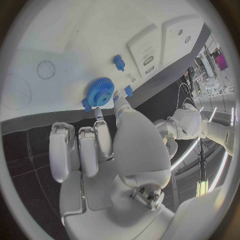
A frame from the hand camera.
**Which one is less deep in the scene, the spot at pixel (79,70) or the spot at pixel (90,78)?
A) the spot at pixel (90,78)
B) the spot at pixel (79,70)**
B

**Could you figure out which of the gear at (101,90) and the spot at pixel (145,79) is farther away?
A) the spot at pixel (145,79)
B) the gear at (101,90)**
A

**How far from the camera would you say the spot at pixel (86,77) is?
A) 20.3 centimetres
B) 9.6 centimetres**
B

**What distance is there between the spot at pixel (59,87) and the gear at (101,90)?
A) 7.4 centimetres
B) 13.0 centimetres
C) 4.2 centimetres
D) 22.7 centimetres**
A

